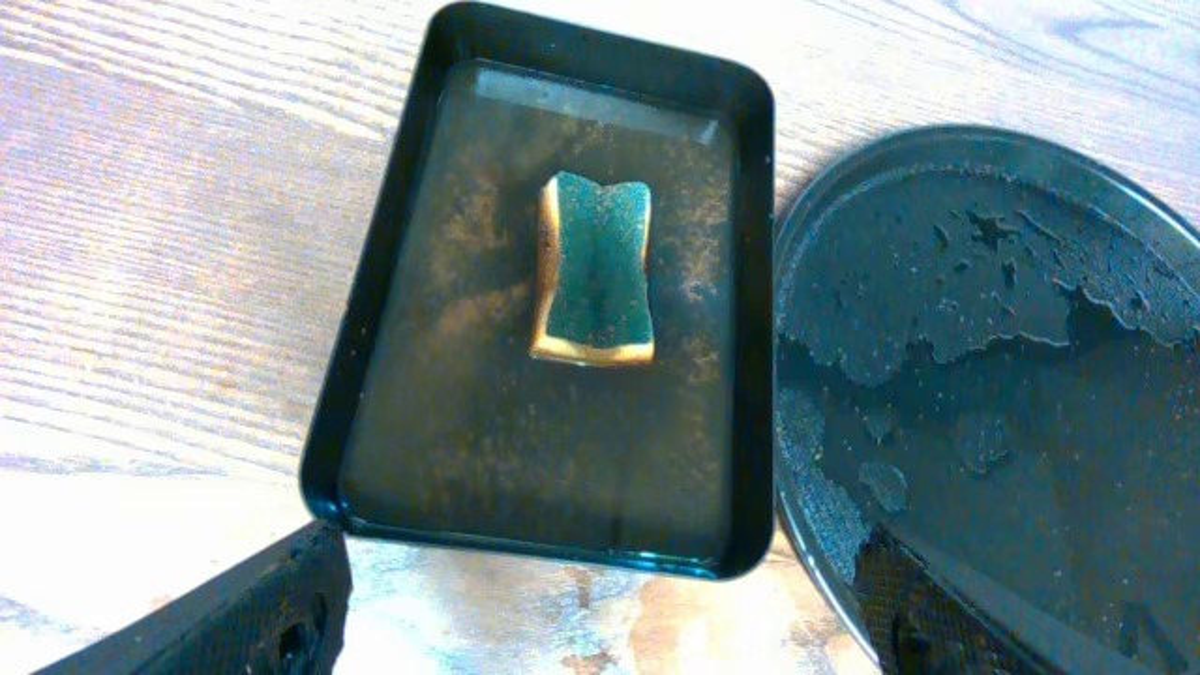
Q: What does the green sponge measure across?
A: Close to 5.0 cm.
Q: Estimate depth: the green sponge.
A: 27.4 cm.
